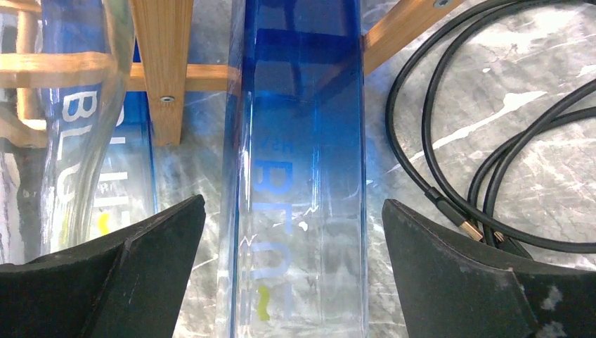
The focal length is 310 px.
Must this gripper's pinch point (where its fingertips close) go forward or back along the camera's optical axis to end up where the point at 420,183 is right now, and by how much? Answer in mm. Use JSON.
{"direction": "forward", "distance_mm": 43}

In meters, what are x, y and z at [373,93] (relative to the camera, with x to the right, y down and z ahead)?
(0.050, -0.053, 0.217)

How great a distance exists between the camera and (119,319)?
0.273 ft

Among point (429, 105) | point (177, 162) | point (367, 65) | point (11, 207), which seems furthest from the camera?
point (177, 162)

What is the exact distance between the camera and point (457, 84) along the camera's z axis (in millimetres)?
196

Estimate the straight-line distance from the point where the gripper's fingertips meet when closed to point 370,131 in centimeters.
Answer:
9.6

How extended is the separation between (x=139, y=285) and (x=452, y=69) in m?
0.207

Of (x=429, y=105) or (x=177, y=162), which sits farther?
(x=177, y=162)

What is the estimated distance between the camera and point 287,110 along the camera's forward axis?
0.135 m

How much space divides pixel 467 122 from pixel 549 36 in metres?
0.066

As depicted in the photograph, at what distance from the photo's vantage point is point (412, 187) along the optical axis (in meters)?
0.203

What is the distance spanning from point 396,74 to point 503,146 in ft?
0.268

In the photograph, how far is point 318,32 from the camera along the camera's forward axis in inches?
5.47

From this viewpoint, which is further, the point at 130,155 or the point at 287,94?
the point at 130,155

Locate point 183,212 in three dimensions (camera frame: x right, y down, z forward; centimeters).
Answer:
(-5.0, 1.9, 12.6)

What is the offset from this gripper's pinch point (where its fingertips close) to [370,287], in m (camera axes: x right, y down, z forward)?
(0.051, 0.064, 0.060)

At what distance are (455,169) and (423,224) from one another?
10.3cm

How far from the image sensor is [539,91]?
179 millimetres

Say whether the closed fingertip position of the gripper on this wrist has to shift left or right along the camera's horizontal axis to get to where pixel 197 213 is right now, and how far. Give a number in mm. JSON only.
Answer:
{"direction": "left", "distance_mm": 44}

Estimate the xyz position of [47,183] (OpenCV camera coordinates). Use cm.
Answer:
(-9.9, 0.6, 11.6)

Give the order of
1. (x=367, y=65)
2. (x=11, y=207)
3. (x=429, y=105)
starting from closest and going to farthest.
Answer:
1. (x=11, y=207)
2. (x=367, y=65)
3. (x=429, y=105)

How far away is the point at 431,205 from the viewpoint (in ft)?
0.648

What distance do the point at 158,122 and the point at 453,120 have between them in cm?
20.1

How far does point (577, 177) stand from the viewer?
0.555ft

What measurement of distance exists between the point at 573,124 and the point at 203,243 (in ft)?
0.900

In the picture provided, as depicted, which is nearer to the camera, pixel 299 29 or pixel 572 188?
pixel 299 29

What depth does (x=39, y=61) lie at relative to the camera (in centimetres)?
11.2
